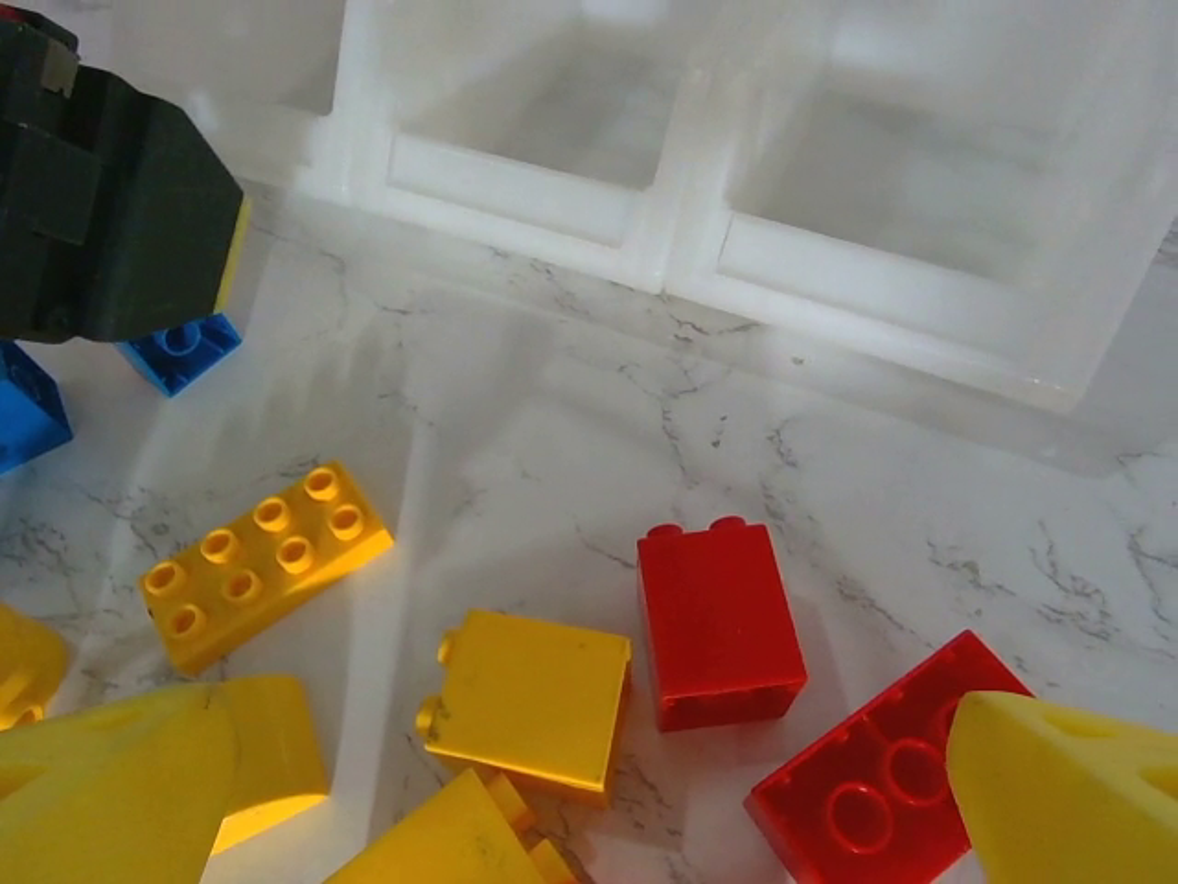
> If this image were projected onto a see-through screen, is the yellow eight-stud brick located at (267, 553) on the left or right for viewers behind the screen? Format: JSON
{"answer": "right"}
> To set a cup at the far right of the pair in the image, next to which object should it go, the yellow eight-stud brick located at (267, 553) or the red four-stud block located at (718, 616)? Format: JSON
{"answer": "the red four-stud block"}
